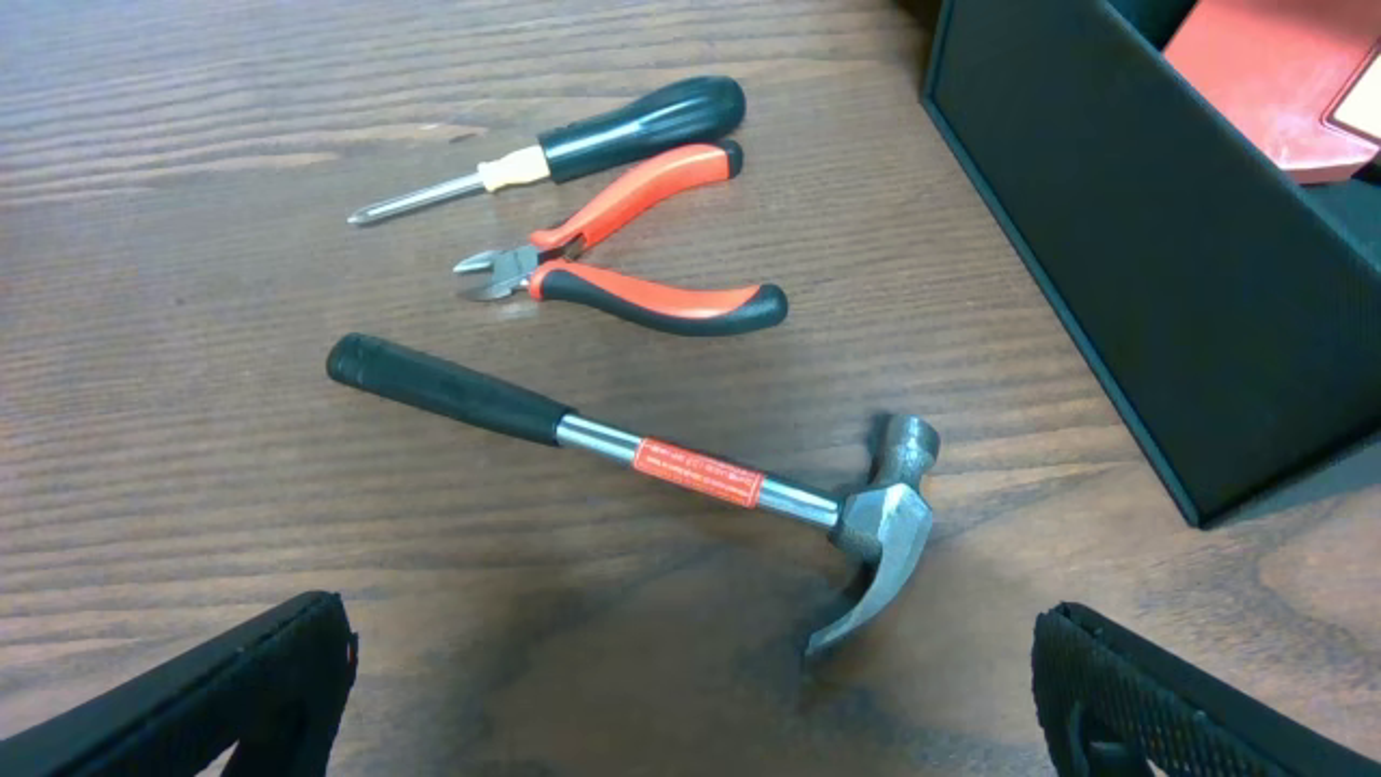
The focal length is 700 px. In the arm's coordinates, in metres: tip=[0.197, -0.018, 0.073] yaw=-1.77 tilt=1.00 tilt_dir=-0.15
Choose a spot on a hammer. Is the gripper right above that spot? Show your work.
Hammer: at (870, 519)
Where the gripper would land: (718, 709)
Error right in the picture ≈ 0.040 m
Error up in the picture ≈ 0.042 m
Picture right, in the arm's axes = (cos(yaw), sin(yaw)) = (cos(-1.77), sin(-1.77)) = (-0.198, -0.980)
Picture up, in the arm's axes = (-sin(yaw), cos(yaw)) = (0.980, -0.198)
Move = error right · picture right + error up · picture up = 0.040 · (-0.198, -0.980) + 0.042 · (0.980, -0.198) = (0.033, -0.048) m
Goal = tip + move = (0.197, -0.018) + (0.033, -0.048) = (0.230, -0.066) m
Length of the move = √(0.033² + (-0.048)²) = 0.058 m
Lined up (within 0.02 m)? 0.058 ≥ 0.02, so no
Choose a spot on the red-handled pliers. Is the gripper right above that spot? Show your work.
Red-handled pliers: at (534, 268)
Where the gripper would land: (718, 709)
Error right in the picture ≈ -0.058 m
Error up in the picture ≈ 0.131 m
Picture right, in the arm's axes = (cos(yaw), sin(yaw)) = (cos(-1.77), sin(-1.77)) = (-0.198, -0.980)
Picture up, in the arm's axes = (-sin(yaw), cos(yaw)) = (0.980, -0.198)
Move = error right · picture right + error up · picture up = -0.058 · (-0.198, -0.980) + 0.131 · (0.980, -0.198) = (0.140, 0.031) m
Goal = tip + move = (0.197, -0.018) + (0.140, 0.031) = (0.337, 0.013) m
Length of the move = √(0.140² + 0.031²) = 0.143 m
Lined up (within 0.02 m)? 0.143 ≥ 0.02, so no
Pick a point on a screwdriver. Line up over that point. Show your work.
Screwdriver: at (687, 111)
Where the gripper would land: (718, 709)
Error right in the picture ≈ -0.008 m
Error up in the picture ≈ 0.194 m
Picture right, in the arm's axes = (cos(yaw), sin(yaw)) = (cos(-1.77), sin(-1.77)) = (-0.198, -0.980)
Picture up, in the arm's axes = (-sin(yaw), cos(yaw)) = (0.980, -0.198)
Move = error right · picture right + error up · picture up = -0.008 · (-0.198, -0.980) + 0.194 · (0.980, -0.198) = (0.192, -0.031) m
Goal = tip + move = (0.197, -0.018) + (0.192, -0.031) = (0.389, -0.049) m
Length of the move = √(0.192² + (-0.031)²) = 0.194 m
Lined up before the move (within 0.02 m)? 0.194 ≥ 0.02, so no
